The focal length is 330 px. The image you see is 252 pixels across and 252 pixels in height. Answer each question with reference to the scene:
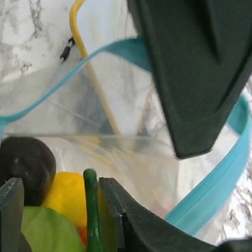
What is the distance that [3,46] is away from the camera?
0.470 meters

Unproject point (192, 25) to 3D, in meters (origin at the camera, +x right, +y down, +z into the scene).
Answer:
(0.023, -0.036, 0.123)

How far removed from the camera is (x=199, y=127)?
12.0cm

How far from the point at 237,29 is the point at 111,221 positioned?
80mm

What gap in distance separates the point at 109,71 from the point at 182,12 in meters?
0.276

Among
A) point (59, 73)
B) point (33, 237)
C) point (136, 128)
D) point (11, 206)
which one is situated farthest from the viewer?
point (59, 73)

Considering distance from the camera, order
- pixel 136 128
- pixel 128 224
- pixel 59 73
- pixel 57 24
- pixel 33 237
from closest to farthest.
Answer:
pixel 128 224 < pixel 33 237 < pixel 136 128 < pixel 59 73 < pixel 57 24

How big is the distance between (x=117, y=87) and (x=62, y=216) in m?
0.220

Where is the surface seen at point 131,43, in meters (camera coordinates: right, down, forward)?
(0.002, -0.034, 0.138)

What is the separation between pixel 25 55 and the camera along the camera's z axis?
0.483 meters

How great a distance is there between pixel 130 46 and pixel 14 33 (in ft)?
1.352

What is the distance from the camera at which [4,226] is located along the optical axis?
99mm

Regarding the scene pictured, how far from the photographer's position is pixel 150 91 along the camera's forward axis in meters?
0.522

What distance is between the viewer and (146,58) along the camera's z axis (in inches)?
5.41

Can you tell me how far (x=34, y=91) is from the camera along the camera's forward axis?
44.6 cm

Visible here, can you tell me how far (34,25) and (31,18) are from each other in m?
0.014

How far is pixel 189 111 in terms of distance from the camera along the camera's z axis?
0.395 feet

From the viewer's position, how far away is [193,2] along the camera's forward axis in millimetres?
123

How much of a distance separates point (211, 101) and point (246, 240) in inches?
3.47

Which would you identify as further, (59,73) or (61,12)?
(61,12)

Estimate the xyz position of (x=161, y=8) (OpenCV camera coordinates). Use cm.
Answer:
(1.2, -4.2, 12.3)

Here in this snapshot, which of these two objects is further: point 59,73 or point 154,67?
point 59,73

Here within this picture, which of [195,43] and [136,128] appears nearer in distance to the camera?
[195,43]
